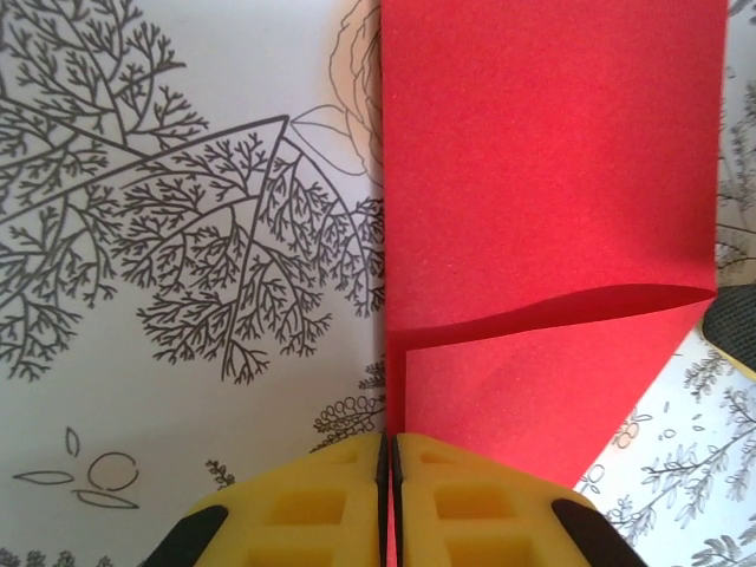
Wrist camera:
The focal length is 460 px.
need to line the fingers up with the bright red paper sheet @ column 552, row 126, which way, left or right? right
How far should I advance the hand so its fingertips are level with the bright red paper sheet in cm? Roughly is fine. 4
gripper has to go left to reach the white floral-printed table cover @ column 193, row 215? (Y/N) Y.
I'm the arm. In my wrist camera, how far is the bright red paper sheet above or below where I'm pointing in cm? Roughly is fine. up: 6
